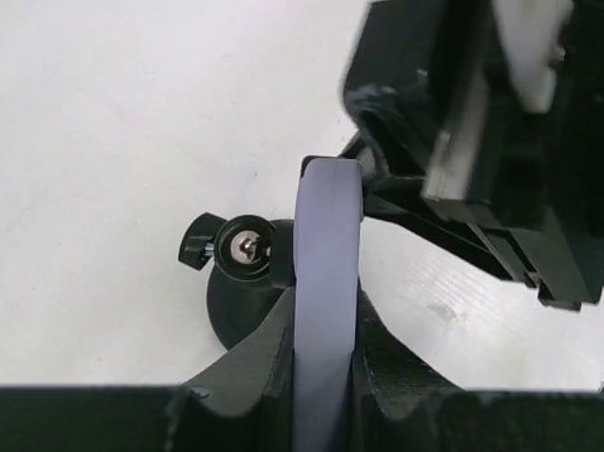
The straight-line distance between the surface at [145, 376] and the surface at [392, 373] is 31cm.
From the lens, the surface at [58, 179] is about 42cm away.
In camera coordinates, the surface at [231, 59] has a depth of 43cm.
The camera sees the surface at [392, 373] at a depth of 8cm.
